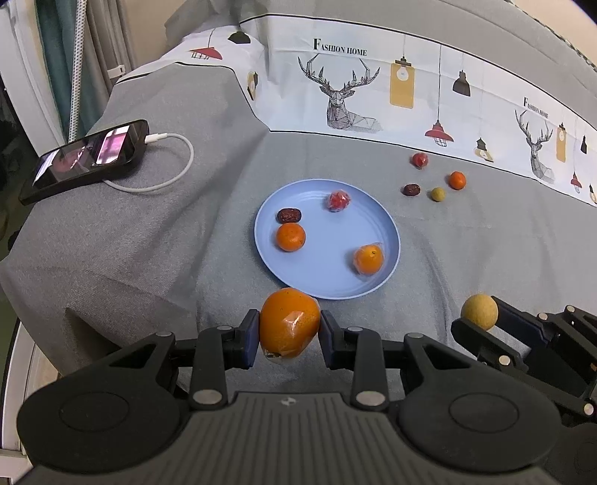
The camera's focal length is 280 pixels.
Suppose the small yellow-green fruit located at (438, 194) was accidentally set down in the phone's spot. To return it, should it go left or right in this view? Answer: right
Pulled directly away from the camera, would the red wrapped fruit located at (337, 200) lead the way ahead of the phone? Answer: yes
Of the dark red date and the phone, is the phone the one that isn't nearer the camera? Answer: no
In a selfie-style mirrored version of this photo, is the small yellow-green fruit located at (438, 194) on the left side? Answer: yes
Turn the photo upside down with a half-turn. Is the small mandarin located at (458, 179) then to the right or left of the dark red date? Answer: left
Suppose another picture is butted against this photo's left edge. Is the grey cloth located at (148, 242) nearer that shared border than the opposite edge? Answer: yes
